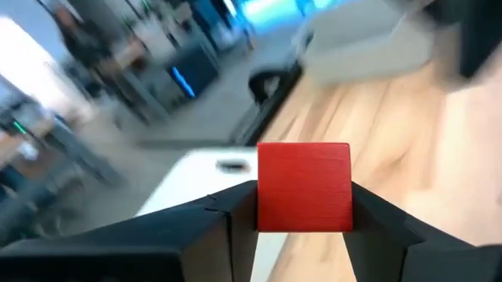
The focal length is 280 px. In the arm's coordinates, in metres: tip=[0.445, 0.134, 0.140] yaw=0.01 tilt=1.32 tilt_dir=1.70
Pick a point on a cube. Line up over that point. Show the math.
Cube: pixel (304, 187)
Spot straight below the gripper: (298, 194)
Offset right in the image ≈ 0.007 m
Offset up in the image ≈ -0.012 m, ignoring height (the point only appears above the landing spot because of the viewpoint)
Image right, in the arm's axes = (cos(yaw), sin(yaw)) = (cos(0.01), sin(0.01)) = (1.000, 0.010)
Image up, in the arm's axes = (-sin(yaw), cos(yaw)) = (-0.010, 1.000)
Move = offset right × image right + offset up × image up = 0.007 × (1.000, 0.010) + (-0.012) × (-0.010, 1.000) = (0.007, -0.012) m
Target = tip + move = (0.445, 0.134) + (0.007, -0.012) = (0.452, 0.122) m
Distance to move = √(0.007² + (-0.012)²) = 0.014 m
Lined up before moving (within 0.02 m)? 0.014 < 0.02, so yes
